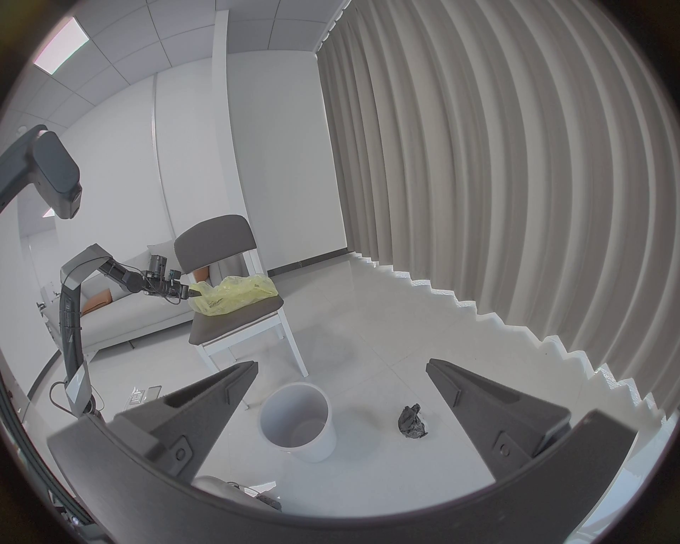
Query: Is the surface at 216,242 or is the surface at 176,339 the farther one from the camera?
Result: The surface at 176,339 lies farther out.
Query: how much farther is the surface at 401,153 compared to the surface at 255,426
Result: Roughly 65 cm.
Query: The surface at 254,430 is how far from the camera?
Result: It's about 57 cm away.
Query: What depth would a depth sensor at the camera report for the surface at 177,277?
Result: It's roughly 50 cm from the lens.
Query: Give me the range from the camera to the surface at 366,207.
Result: I'd estimate 183 cm.
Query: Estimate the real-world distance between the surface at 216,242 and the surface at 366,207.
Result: 146 cm or so.
